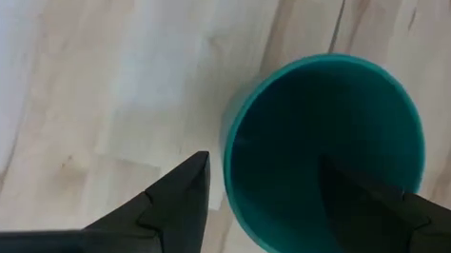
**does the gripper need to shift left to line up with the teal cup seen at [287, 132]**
no

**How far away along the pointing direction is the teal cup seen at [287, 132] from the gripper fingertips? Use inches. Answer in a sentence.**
Along where the gripper points, the separation between its tips and the teal cup seen at [287, 132] is 3.4 inches.

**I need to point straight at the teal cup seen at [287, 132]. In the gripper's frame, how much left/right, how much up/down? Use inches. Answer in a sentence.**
To line the gripper up with the teal cup seen at [287, 132] in its own frame, it should move 0.7 inches right and 1.0 inches down.

